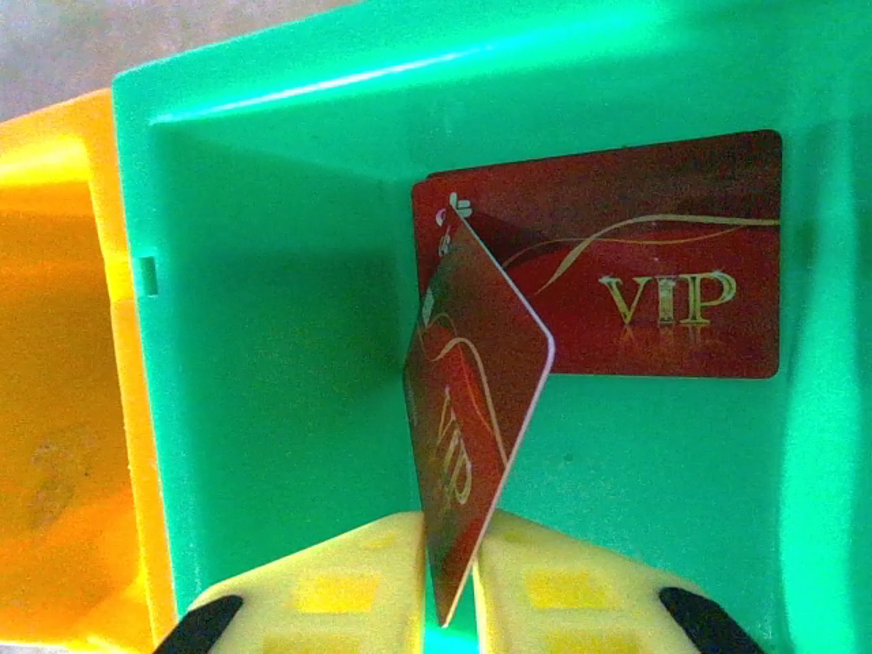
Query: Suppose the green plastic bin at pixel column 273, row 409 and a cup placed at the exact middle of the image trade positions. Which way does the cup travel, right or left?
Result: left
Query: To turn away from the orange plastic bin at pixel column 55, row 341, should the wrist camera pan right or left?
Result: right
